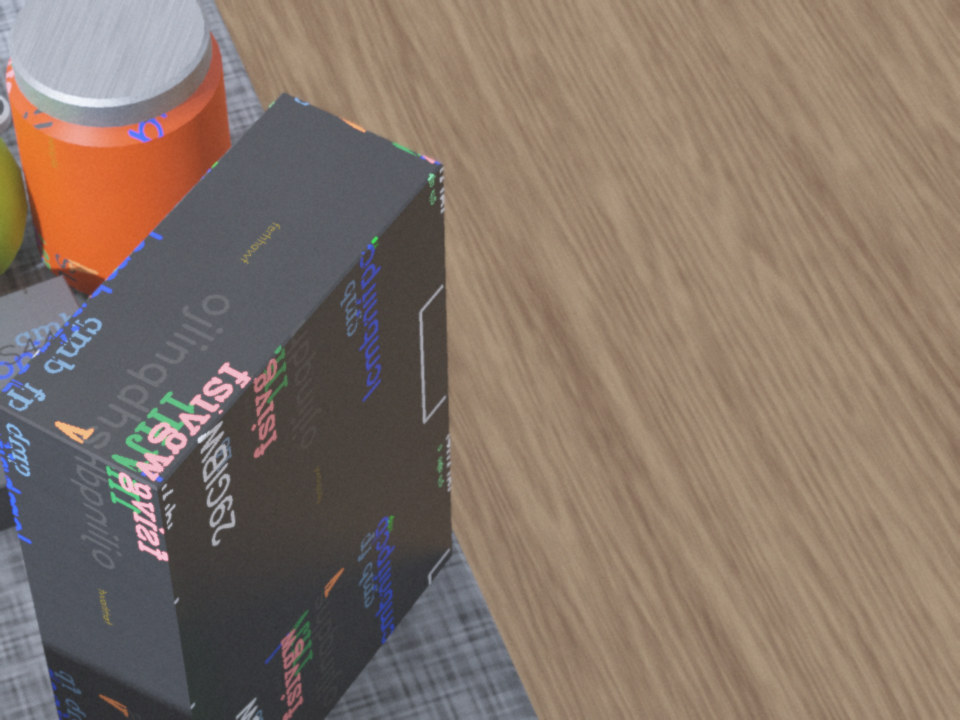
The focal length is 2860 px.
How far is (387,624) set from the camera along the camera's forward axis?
3.405 feet

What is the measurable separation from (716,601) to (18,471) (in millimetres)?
1140

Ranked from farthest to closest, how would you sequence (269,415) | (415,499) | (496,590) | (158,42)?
(496,590), (158,42), (415,499), (269,415)

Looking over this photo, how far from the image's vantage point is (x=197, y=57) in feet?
3.54

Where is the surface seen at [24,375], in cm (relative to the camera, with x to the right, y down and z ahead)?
(-13.5, 0.5, 85.1)

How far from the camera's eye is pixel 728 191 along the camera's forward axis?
2.20 m

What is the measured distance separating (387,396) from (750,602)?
3.425ft

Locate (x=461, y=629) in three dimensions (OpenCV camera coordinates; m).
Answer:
(-0.007, 0.099, 1.048)

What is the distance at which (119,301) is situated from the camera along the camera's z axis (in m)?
0.87

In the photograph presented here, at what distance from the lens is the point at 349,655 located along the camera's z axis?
101.7 centimetres

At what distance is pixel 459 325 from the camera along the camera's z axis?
2117mm

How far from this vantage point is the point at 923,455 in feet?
6.68

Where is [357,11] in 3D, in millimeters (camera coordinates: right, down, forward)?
(-100, -284, 2332)

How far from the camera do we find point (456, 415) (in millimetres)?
2062

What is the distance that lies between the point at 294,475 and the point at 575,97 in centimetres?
138.9

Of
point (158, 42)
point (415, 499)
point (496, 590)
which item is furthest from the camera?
point (496, 590)

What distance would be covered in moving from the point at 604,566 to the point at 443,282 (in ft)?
3.44

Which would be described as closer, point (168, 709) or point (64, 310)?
point (168, 709)

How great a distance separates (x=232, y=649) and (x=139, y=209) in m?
0.24

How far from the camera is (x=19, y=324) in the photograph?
110.8 centimetres

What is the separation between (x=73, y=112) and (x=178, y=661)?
0.857 feet

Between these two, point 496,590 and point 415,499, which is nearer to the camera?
point 415,499

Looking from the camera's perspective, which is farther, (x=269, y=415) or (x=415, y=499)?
(x=415, y=499)
